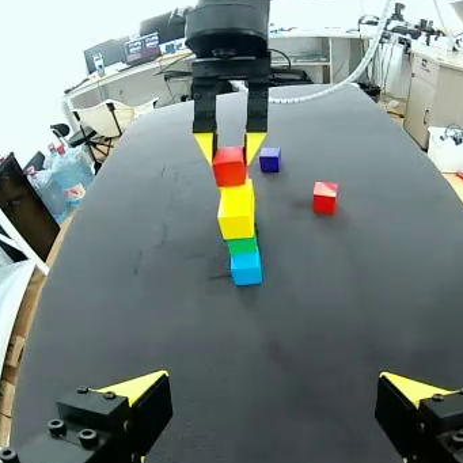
- Give your best guess for how wide the yellow cube located at (236, 212) is. Report lengths in millimetres. Number only.
= 34
- If I'm looking through this camera, how far away is the purple cube located at (269, 156)? Report lengths in millimetres. Number only.
= 427
- Estimate how far the purple cube located at (269, 156) lies from the red cube located at (230, 167) in the physical scene. Report lengths in millimetres. Number only.
= 181
